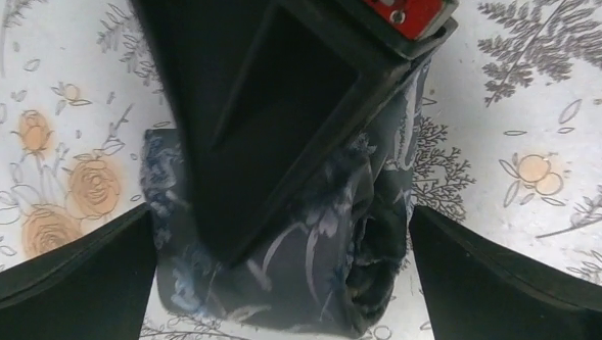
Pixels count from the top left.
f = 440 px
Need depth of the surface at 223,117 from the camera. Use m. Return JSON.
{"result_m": 0.102}
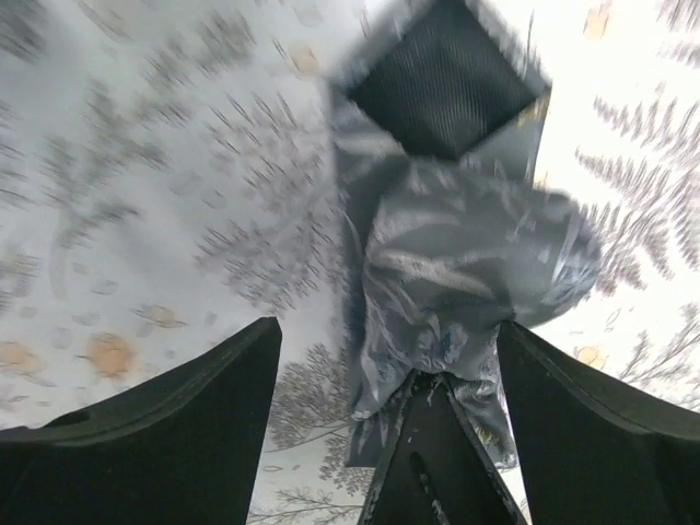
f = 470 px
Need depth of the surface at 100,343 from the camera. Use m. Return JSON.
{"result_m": 0.208}
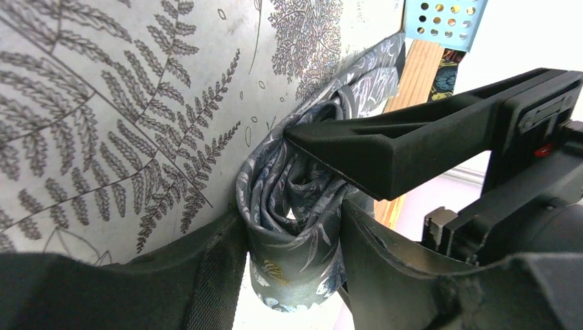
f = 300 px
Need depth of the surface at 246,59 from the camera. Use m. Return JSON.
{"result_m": 0.116}
